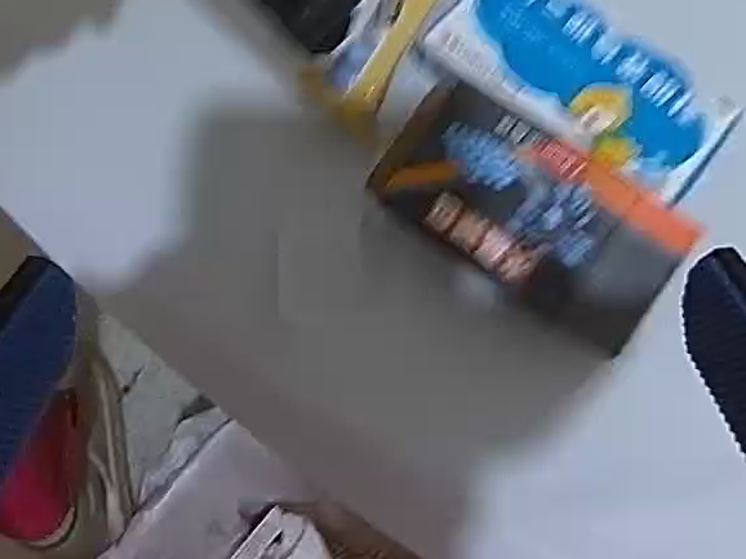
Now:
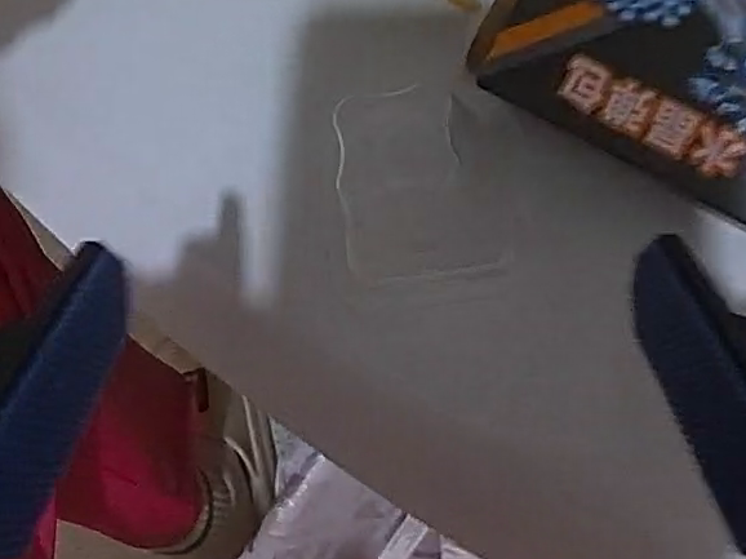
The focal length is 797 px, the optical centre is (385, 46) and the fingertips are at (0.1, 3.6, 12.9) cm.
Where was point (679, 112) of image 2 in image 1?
[500, 236]
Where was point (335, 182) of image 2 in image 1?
[220, 247]
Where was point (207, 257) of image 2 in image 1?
[115, 293]
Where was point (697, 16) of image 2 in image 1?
[516, 184]
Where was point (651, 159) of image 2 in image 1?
[478, 264]
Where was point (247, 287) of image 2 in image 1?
[147, 320]
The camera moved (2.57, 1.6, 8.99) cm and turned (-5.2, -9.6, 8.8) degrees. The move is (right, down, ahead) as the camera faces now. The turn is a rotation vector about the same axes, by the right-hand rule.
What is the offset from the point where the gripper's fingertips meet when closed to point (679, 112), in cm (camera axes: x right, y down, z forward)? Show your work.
Same point in image 1: (500, 236)
Lens distortion: too large to triangulate
Depth ≈ 14.0 cm
Right of the camera ≈ 5.4 cm
Down from the camera ≈ 1.2 cm
From the fingertips = (right, down, depth) - fingertips = (5.4, 1.2, 14.0) - (0.1, 3.6, 12.9) = (5.3, -2.4, 1.1) cm
Is that point where the fingertips would close? no
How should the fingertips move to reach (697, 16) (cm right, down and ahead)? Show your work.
Same point in image 1: (516, 184)
Lens distortion: large, but it has little effect on this depth
With the camera's turn undone = (516, 184) rotated by (5.2, 9.6, -8.8) degrees = (671, 82)
Parallax in y = 82 - 16 = 66 px
Pixels from centre = 82 - 46 = 36 px
Depth = (focal length * move down - pixels from centre * move ahead) / parallax = (797 * 1.6 - 36 * 8.99) / 66 = (1275.2 - 323.64) / 66 = 951.56 / 66 = 14.4 cm
Right of the camera ≈ 6.0 cm
Down from the camera ≈ -0.6 cm
From the fingertips = (right, down, depth) - fingertips = (6.0, -0.6, 14.4) - (0.1, 3.6, 12.9) = (5.9, -4.2, 1.5) cm
Is that point where the fingertips would close? no
